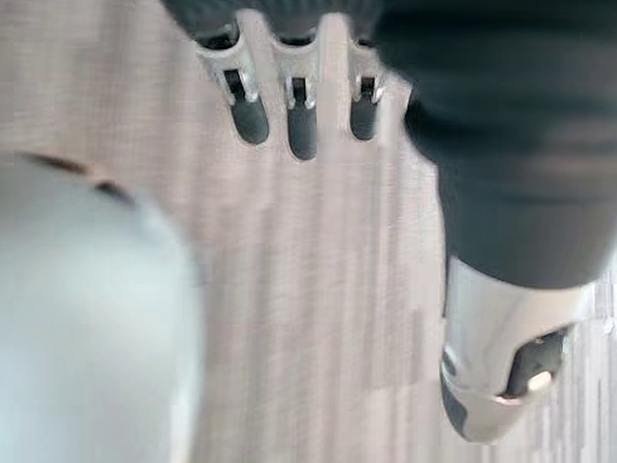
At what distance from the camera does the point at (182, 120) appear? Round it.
22in

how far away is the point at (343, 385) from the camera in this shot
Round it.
27in

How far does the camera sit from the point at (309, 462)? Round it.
25in

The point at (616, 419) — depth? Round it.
43in

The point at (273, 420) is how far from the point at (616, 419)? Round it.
45in

